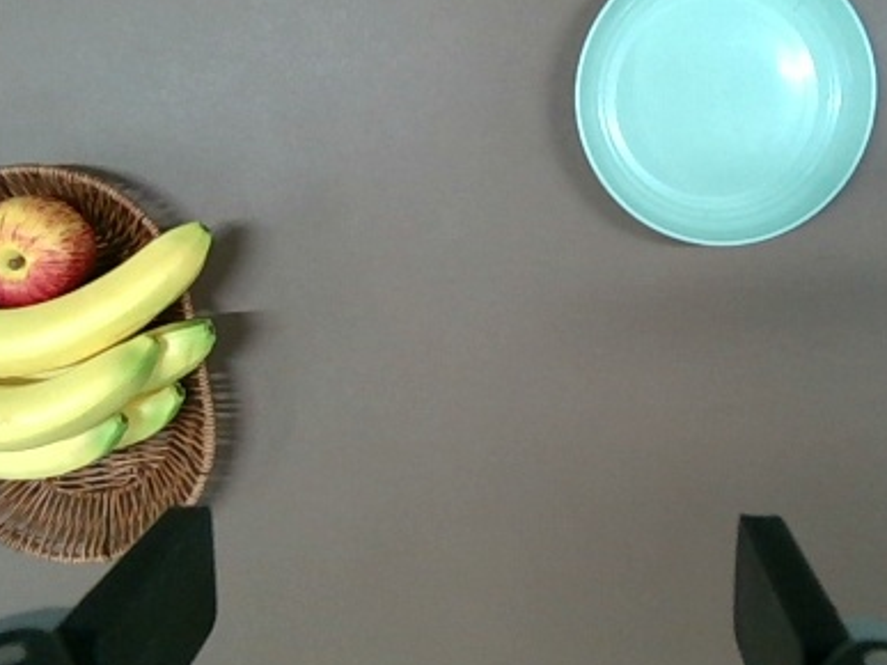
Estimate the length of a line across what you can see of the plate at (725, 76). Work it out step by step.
Real span: about 19.9 cm
Edges: (576, 92), (876, 92)
Apparent span = 876 - 576 = 300 px
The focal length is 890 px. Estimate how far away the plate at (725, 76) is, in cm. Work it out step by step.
Distance from the camera = focal length * real span / apparent span = 890 * 19.9 / 300 = 59.0 cm
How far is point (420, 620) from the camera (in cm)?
65.8
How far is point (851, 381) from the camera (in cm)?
63.4
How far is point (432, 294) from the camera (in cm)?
62.5
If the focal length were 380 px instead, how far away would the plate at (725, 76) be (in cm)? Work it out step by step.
Distance from the camera = focal length * real span / apparent span = 380 * 19.9 / 300 = 25.2 cm
